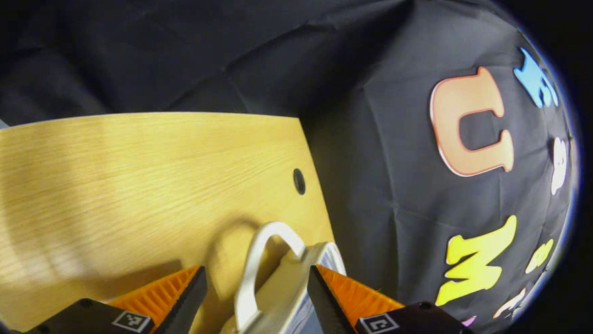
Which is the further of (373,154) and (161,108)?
(161,108)

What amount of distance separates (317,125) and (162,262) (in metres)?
0.482

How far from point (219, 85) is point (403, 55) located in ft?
1.681

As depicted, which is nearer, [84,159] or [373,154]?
[84,159]

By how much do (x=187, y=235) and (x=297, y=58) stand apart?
52.6 cm

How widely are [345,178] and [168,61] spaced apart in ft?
1.918

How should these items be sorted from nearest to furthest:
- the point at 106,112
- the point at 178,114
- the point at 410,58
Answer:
the point at 178,114, the point at 410,58, the point at 106,112

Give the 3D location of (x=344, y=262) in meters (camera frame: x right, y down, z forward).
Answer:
(0.151, 0.314, 0.569)

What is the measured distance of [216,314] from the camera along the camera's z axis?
13.4cm

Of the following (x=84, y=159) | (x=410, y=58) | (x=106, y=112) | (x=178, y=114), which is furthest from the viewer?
(x=106, y=112)

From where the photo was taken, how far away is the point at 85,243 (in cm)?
7.0

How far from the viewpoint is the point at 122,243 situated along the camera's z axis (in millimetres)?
93

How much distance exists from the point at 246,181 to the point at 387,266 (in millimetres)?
528

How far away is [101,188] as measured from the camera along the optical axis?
91 millimetres

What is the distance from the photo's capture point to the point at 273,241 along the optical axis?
0.251 metres

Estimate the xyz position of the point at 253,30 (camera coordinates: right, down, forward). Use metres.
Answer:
(-0.088, -0.379, 0.417)

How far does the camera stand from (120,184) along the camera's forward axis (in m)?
0.105

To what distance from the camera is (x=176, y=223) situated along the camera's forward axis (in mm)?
141

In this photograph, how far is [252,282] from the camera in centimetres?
12.9

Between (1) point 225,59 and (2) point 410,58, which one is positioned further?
(1) point 225,59

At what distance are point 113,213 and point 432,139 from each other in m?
0.589

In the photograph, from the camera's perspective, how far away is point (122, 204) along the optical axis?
0.103 meters

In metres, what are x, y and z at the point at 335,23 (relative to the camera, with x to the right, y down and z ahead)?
(0.112, -0.402, 0.420)
